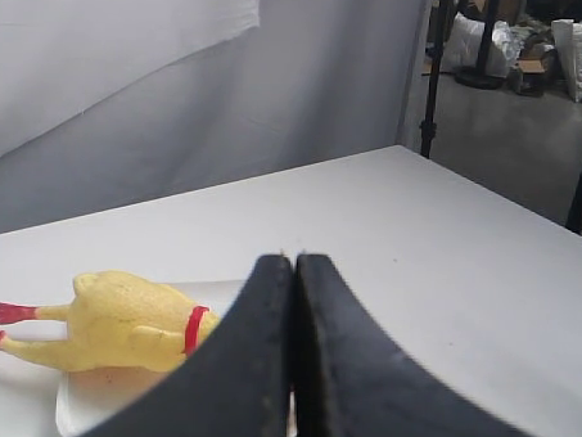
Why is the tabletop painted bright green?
The tabletop isn't green; it's white.
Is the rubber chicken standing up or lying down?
The rubber chicken is lying down.
What depth does the camera see the chicken at pixel 117,321 at? No need to be exact. Reply in plain English.
The depth of the chicken at pixel 117,321 is 565 mm.
How far does the camera sit from the spot at pixel 85,402? No need to be exact. Reply in plain English.
The camera is separated from the spot at pixel 85,402 by 580 mm.
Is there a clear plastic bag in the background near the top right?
Yes, there is a translucent plastic bag in the background at the top right.
Which sits further from the lens, the point at 237,176 or the point at 18,22? Reply in plain English.
Between the point at 18,22 and the point at 237,176, the object deeper in the scene is the point at 237,176.
